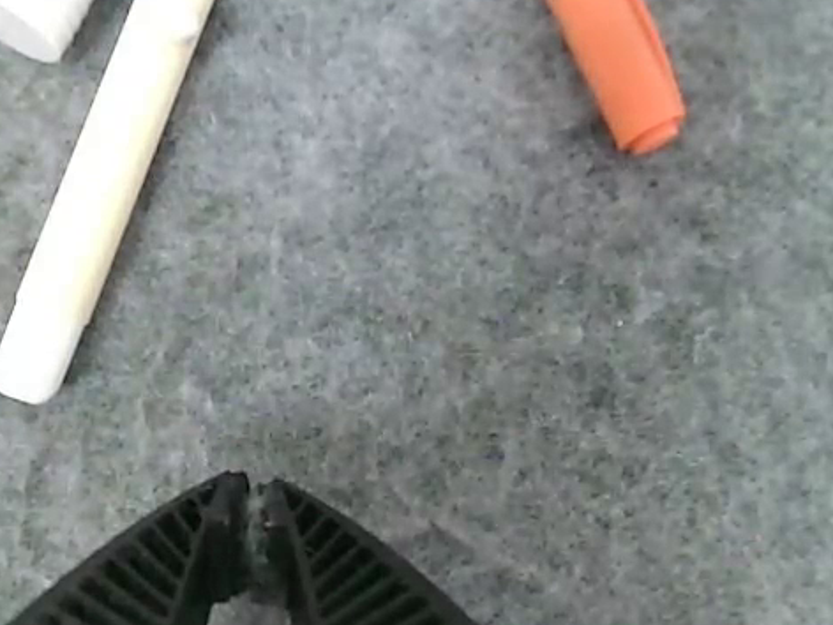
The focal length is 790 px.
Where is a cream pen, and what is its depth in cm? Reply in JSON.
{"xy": [103, 175], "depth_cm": 13.4}
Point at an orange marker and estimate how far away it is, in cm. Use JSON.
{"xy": [607, 43], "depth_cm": 13.8}
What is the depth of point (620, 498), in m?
0.139
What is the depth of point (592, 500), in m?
0.139
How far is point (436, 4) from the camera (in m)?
0.149
